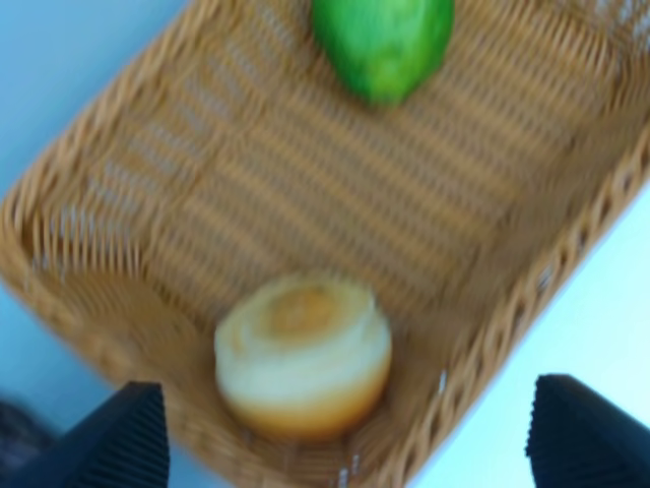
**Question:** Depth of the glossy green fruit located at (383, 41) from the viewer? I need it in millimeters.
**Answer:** 251 millimeters.

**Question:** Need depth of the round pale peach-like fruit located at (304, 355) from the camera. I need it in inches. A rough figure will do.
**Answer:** About 9 inches from the camera.

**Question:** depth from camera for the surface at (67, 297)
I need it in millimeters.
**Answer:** 245 millimeters from the camera.

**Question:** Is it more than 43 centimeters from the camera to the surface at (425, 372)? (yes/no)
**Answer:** No

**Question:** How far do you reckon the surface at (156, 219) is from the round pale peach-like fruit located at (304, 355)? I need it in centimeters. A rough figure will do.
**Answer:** About 11 centimeters.

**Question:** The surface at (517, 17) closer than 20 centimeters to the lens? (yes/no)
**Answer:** No

